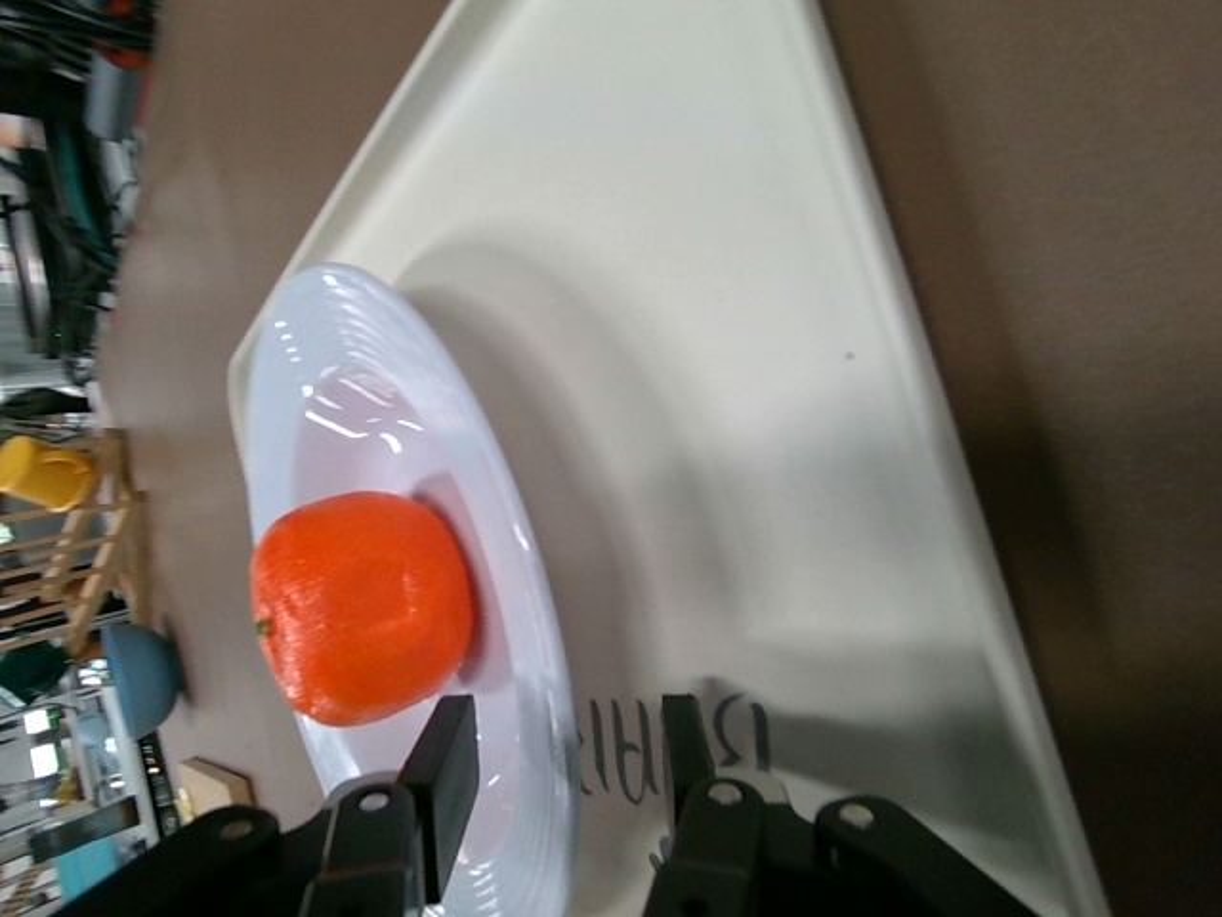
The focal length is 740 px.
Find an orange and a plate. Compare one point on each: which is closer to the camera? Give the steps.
Orange: at (358, 574), depth: about 21.4 cm
Plate: at (363, 405), depth: about 24.9 cm
Compare the depths: 21.4 < 24.9
Answer: orange
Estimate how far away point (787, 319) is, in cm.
13.8
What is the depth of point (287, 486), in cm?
28.4
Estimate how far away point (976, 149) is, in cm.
11.2
